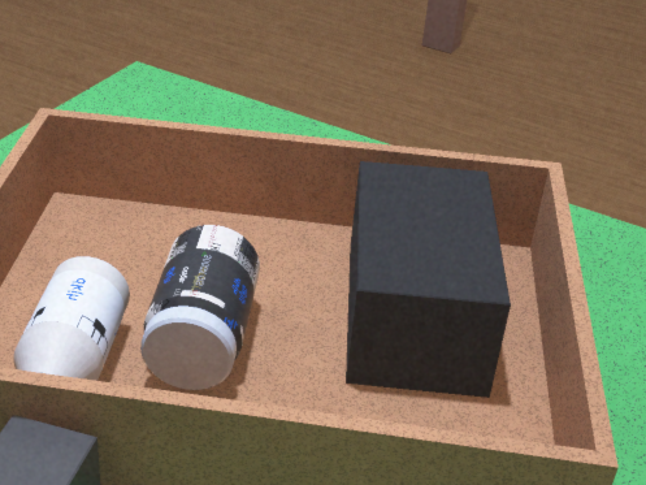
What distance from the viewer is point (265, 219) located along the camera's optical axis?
822 mm

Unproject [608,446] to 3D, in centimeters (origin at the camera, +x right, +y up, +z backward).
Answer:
(14.6, -10.4, -55.1)

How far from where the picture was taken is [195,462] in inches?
22.46

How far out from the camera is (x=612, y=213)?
2288 mm

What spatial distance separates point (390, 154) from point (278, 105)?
1.83 metres

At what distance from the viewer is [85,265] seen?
666mm

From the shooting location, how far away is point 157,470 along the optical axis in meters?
0.58

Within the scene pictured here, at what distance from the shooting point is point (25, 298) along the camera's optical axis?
718 mm

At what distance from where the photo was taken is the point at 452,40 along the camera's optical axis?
9.412 feet

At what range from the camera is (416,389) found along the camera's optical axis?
67.6cm

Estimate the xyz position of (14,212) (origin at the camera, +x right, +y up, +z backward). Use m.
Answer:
(-0.224, 0.022, -0.738)

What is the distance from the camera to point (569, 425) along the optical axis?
0.61 meters

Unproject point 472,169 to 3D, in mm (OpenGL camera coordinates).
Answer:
(111, 54, -783)
